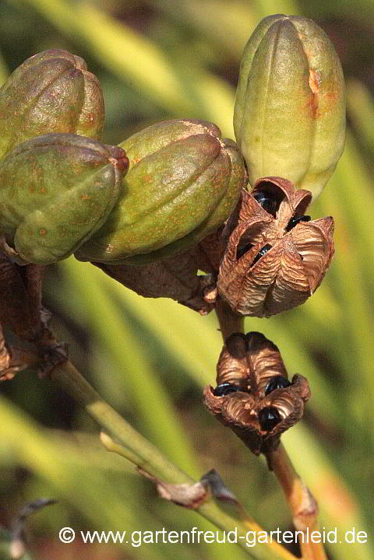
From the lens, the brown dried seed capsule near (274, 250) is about 19.4 cm away.
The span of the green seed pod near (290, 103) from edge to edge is 1.8 cm.
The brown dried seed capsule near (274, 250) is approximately 2.2 cm in width.
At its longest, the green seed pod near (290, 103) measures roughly 2.8 cm.
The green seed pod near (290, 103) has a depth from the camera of 20.0 cm.
